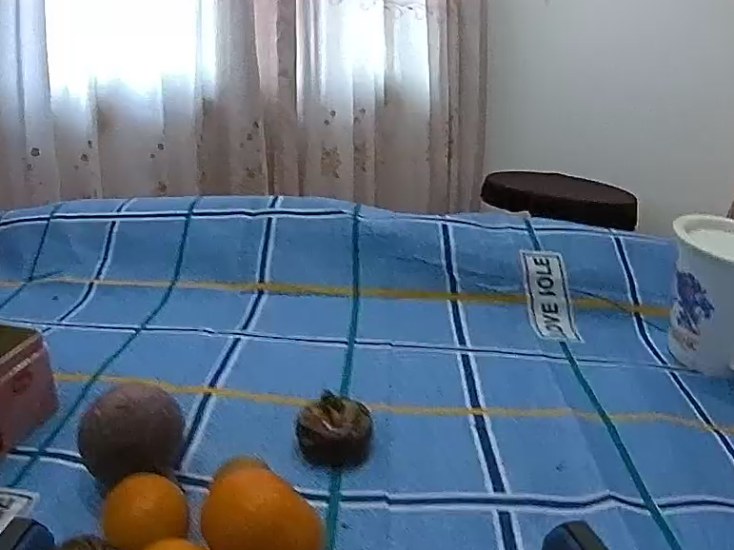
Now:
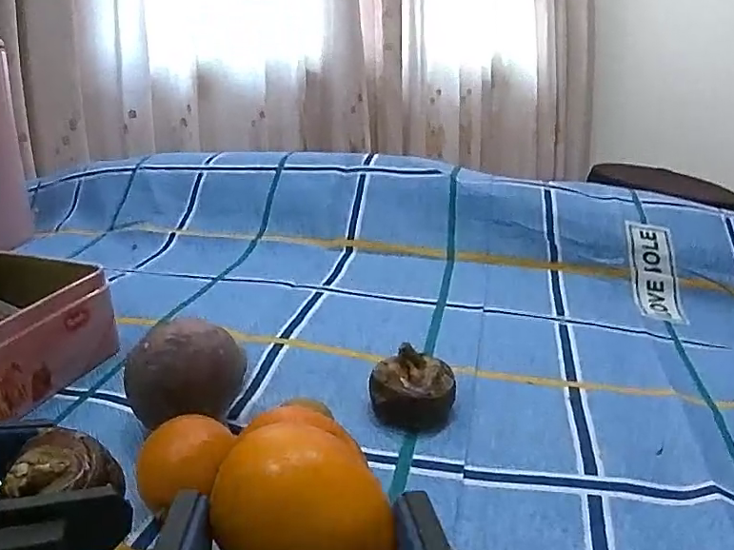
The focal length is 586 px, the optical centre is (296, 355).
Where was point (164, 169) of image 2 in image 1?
[77, 218]
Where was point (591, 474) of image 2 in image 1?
[499, 492]
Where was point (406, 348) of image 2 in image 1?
[326, 394]
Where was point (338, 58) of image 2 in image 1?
[234, 87]
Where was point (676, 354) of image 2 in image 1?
[571, 373]
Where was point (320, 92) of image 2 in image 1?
[217, 122]
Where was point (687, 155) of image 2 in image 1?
[581, 159]
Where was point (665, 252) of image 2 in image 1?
[559, 276]
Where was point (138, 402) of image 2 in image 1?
[93, 462]
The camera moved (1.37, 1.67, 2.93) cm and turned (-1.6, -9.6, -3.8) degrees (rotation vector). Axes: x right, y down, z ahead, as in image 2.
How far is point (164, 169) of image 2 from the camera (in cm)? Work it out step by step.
Same point in image 1: (77, 218)
Lens distortion: too large to triangulate
Estimated depth ≈ 53.9 cm
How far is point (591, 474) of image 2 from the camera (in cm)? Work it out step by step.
Same point in image 1: (499, 492)
Lens distortion: too large to triangulate
Estimated depth ≈ 20.4 cm
